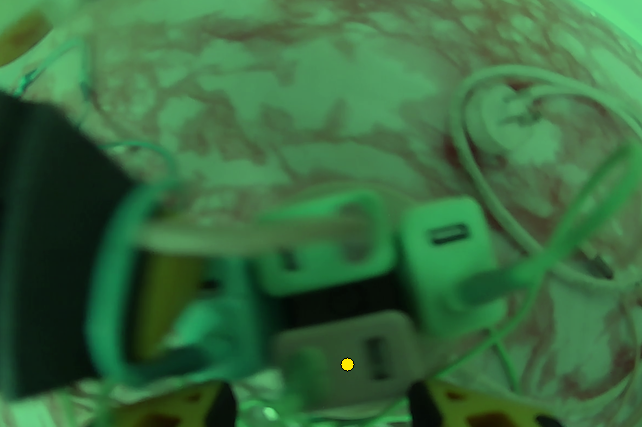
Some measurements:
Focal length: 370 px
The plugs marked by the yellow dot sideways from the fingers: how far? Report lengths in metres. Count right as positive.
0.004

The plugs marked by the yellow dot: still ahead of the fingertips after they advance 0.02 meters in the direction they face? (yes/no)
no

